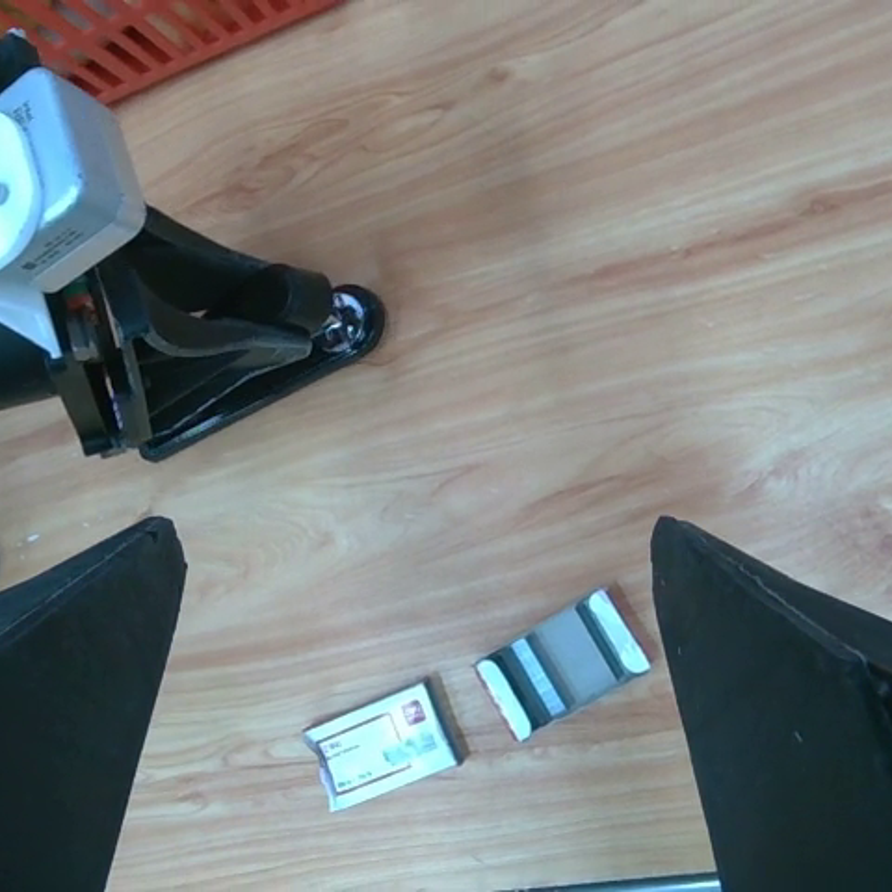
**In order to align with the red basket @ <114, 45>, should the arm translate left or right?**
left

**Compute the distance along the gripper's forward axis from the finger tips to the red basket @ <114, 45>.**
approximately 33.4 centimeters

